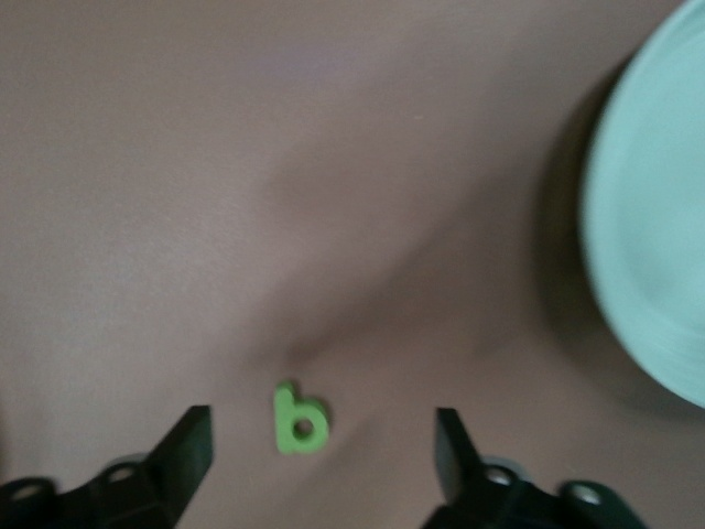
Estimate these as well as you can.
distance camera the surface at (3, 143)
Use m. About 0.181 m.
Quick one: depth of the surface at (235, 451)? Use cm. I'd estimate 20.7 cm.
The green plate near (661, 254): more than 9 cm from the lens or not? yes
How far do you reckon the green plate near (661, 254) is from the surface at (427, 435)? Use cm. Close to 14.1 cm.
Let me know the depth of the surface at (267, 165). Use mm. Roughly 189 mm from the viewpoint.
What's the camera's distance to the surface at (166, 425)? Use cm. 20.3 cm, roughly.
